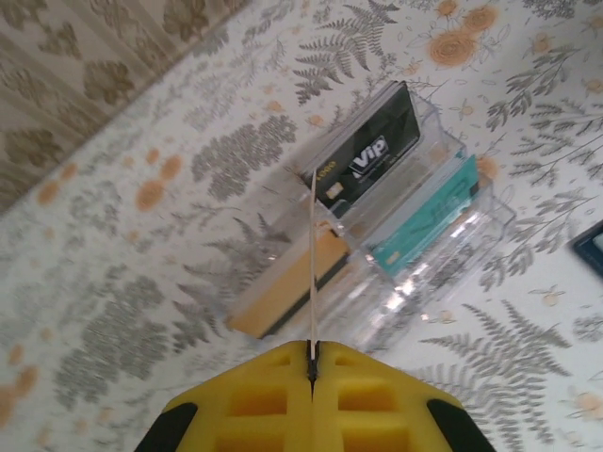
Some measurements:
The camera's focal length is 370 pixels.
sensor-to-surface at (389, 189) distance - 26.0 cm.
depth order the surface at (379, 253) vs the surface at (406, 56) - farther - The surface at (406, 56).
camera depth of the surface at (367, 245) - 24.4 cm.
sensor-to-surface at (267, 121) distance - 41.3 cm.
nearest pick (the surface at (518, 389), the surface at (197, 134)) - The surface at (518, 389).
